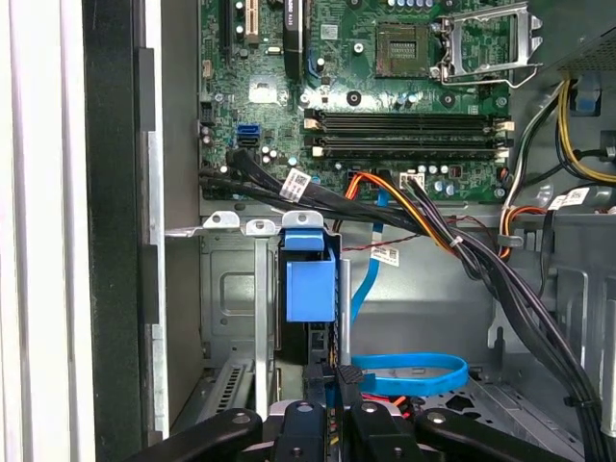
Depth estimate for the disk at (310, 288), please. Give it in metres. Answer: 0.165 metres
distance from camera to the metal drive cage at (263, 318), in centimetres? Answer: 16.8 centimetres
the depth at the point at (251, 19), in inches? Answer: 11.2 inches
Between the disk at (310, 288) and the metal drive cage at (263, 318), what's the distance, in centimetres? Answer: 2.5 centimetres
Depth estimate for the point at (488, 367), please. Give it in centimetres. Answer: 33.0 centimetres
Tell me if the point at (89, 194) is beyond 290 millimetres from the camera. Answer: nope
